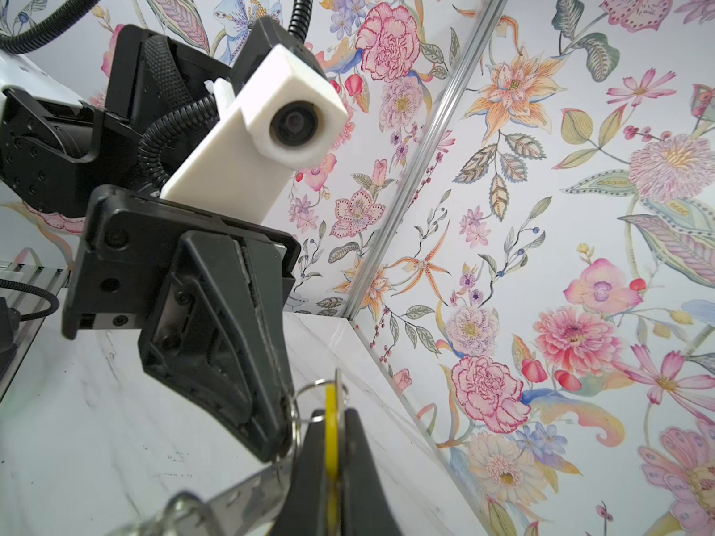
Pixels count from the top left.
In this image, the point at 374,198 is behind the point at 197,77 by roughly 71.4 centimetres.
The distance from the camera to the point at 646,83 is 52.9 centimetres.
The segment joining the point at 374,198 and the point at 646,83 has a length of 56.2 centimetres.
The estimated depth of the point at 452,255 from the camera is 76.6 centimetres.
